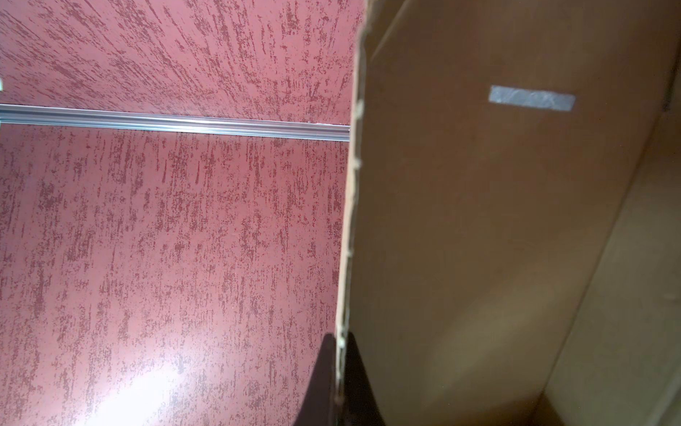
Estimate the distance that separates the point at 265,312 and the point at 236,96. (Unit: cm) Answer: 53.9
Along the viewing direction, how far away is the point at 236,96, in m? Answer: 0.599
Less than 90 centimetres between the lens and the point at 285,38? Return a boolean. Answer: True
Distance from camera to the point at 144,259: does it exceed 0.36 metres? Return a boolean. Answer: True
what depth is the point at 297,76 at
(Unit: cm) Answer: 53.2
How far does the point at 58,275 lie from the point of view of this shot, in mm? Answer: 603
